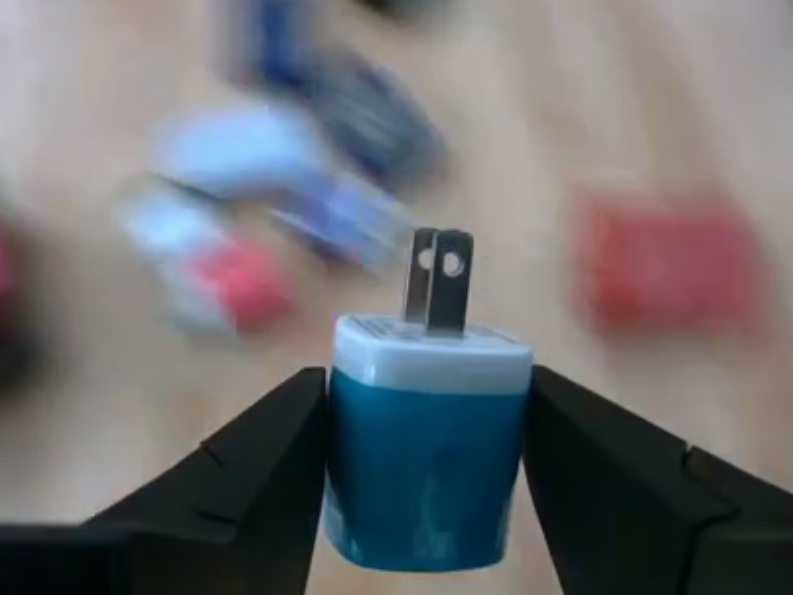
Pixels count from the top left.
The gripper's vertical error to the prongs, expressed in its own frame, is 2.0 cm up.
From the end effector fingertips to the blue charger plug it is 1.9 cm.
